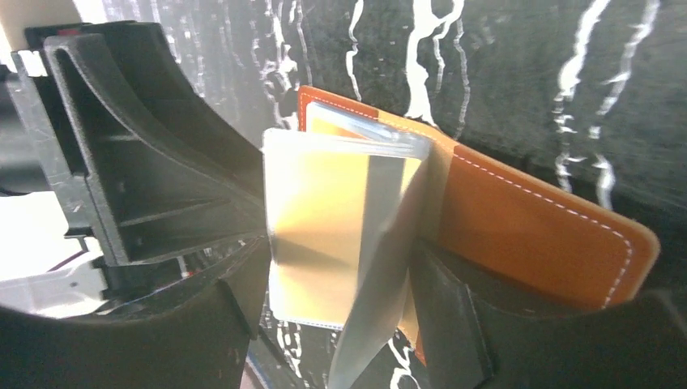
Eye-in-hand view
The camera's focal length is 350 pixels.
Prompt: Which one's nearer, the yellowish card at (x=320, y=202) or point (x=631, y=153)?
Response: point (x=631, y=153)

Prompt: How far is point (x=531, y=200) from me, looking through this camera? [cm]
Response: 9.9 cm

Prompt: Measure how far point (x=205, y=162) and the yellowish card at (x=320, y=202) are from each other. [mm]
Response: 72 mm

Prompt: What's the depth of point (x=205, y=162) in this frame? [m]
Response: 0.162 m

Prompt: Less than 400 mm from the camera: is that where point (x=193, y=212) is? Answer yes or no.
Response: yes

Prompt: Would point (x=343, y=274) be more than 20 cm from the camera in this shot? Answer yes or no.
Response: no

